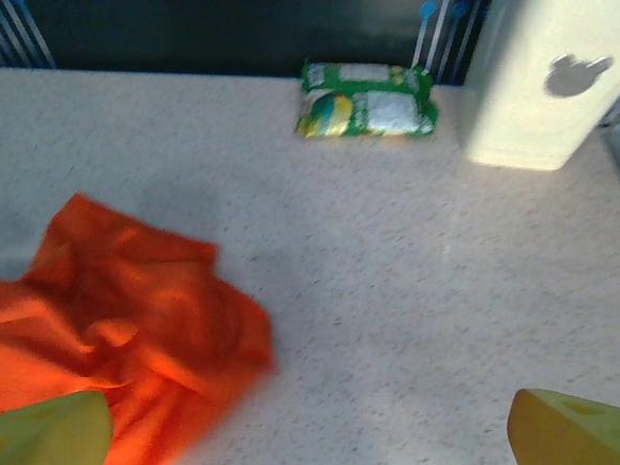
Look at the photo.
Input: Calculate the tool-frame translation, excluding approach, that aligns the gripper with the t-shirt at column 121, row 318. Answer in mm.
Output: The in-plane displacement from the gripper axis to the t-shirt at column 121, row 318 amounts to 138 mm to the left and 105 mm down.
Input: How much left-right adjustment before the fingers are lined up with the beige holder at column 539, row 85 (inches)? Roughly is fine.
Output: Roughly 8 in to the right for the beige holder at column 539, row 85.
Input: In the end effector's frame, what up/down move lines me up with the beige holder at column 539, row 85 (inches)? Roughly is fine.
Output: The up/down move of the end effector in its own frame that lines it up with the beige holder at column 539, row 85 is 2 in up.
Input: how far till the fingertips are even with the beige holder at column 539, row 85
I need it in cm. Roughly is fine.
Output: 34 cm ahead.
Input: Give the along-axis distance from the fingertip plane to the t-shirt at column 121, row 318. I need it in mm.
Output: Approximately 189 mm.
